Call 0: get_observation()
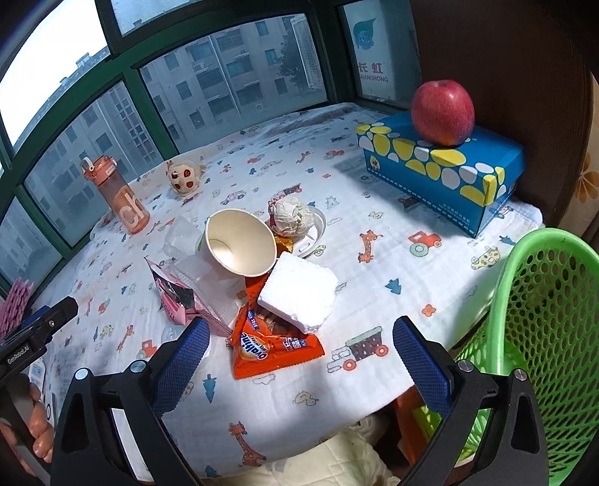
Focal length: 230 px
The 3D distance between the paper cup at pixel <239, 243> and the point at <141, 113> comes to 63.2 centimeters.
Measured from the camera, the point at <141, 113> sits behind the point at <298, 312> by 28.4 centimeters.
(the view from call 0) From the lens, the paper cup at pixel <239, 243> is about 22.4 centimeters away.
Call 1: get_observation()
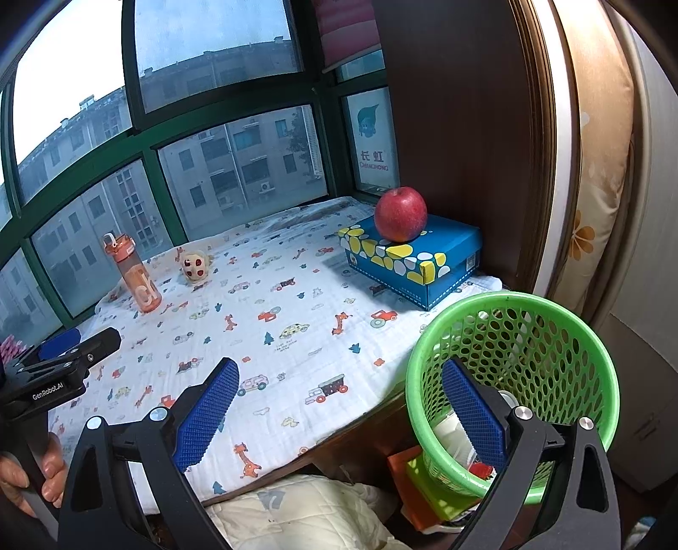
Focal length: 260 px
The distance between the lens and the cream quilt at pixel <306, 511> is 25.4 centimeters.
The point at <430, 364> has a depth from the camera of 29.0 centimeters.
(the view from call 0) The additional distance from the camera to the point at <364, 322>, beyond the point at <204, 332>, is 9.5 centimeters.
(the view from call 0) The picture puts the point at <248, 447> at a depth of 14.5 centimeters.
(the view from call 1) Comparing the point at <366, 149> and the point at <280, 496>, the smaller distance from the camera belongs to the point at <280, 496>.
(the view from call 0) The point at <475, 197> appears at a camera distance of 18.1 centimeters.
